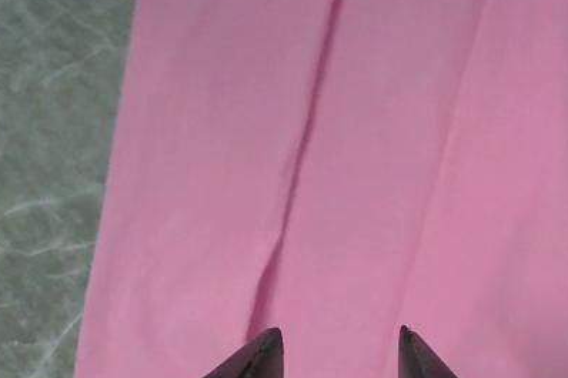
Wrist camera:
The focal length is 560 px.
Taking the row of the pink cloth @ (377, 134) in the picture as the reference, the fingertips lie below it.
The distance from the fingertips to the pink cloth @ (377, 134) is 15 cm.
